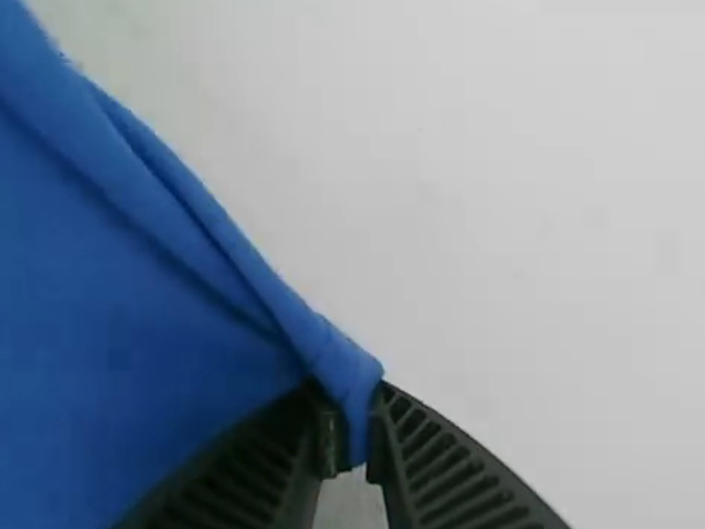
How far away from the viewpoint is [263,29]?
276mm

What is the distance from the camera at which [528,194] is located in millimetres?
280

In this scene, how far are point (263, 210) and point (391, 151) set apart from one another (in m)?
0.075

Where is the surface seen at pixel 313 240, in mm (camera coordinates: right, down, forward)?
(-19, -12, 329)

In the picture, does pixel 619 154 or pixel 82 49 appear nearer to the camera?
pixel 619 154

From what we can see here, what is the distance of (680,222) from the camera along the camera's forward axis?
0.264 meters

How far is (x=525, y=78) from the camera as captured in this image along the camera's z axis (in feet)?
0.832

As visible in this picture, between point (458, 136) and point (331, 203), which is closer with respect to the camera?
point (458, 136)

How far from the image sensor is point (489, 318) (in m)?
0.322

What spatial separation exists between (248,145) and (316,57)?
5.7 cm

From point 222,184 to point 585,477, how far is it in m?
0.242

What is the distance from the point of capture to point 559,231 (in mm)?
285

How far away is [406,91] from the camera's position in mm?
270

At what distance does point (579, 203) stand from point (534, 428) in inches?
5.27

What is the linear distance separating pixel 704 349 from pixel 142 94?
0.278 metres

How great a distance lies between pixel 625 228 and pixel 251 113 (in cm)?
16.8

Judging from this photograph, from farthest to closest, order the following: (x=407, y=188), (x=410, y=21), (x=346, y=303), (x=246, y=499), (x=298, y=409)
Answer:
(x=346, y=303)
(x=407, y=188)
(x=410, y=21)
(x=298, y=409)
(x=246, y=499)

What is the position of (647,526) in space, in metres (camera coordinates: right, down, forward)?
(0.160, 0.143, 0.353)

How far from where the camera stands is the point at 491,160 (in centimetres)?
27.6

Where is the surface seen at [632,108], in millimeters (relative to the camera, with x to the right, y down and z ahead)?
(106, -60, 250)

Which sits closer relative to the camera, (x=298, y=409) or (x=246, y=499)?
(x=246, y=499)

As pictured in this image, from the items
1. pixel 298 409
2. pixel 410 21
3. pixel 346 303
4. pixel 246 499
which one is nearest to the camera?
pixel 246 499

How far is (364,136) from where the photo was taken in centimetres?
28.9
